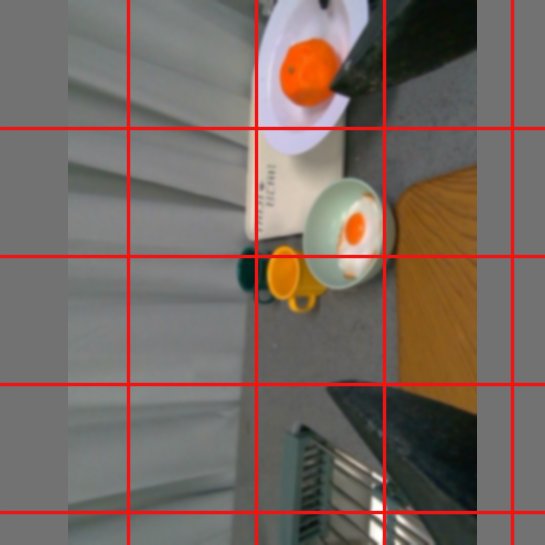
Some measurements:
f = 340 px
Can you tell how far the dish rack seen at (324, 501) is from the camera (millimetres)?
approx. 588 mm

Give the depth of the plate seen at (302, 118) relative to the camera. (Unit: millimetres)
approx. 487 mm

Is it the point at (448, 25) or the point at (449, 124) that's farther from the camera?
the point at (449, 124)

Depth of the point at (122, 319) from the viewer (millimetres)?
approx. 581 mm

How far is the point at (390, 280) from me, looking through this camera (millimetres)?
approx. 418 mm

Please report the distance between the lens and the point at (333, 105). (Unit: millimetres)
approx. 401 mm

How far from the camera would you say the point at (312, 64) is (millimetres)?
approx. 429 mm

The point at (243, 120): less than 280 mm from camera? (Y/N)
N

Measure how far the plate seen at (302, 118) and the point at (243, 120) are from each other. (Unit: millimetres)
approx. 242 mm

